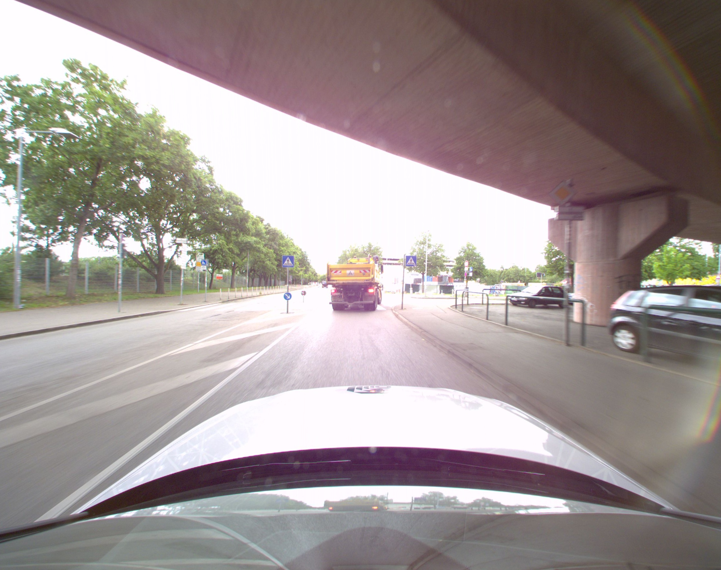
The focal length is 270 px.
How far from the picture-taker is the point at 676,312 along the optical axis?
4844mm

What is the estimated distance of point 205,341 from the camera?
7011 millimetres

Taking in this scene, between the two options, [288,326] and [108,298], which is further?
[108,298]

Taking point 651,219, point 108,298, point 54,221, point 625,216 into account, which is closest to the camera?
point 651,219

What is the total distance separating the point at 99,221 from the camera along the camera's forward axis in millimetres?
17767

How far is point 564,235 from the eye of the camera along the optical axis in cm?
1153

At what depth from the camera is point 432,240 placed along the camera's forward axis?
1908 inches

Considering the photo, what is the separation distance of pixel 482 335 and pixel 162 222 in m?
23.8

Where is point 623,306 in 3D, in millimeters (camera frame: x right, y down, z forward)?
(5654, 488, 5912)

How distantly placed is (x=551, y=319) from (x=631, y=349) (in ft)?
20.7

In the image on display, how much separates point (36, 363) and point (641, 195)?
17459mm

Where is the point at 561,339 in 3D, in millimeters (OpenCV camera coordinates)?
(4714, 1335, 6487)

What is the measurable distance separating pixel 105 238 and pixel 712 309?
29.7 m

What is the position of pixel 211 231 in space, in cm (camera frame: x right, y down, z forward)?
(-1325, -443, 2321)

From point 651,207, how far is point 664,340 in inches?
267

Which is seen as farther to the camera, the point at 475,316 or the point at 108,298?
the point at 108,298

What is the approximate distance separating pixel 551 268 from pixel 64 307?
38982 mm

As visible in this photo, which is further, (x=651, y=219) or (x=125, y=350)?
(x=651, y=219)

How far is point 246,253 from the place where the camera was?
4730cm

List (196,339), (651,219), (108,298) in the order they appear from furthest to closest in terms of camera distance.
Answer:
(108,298), (651,219), (196,339)

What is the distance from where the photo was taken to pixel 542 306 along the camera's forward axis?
17.7 meters

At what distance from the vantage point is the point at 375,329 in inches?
342

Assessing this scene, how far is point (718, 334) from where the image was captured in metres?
4.27
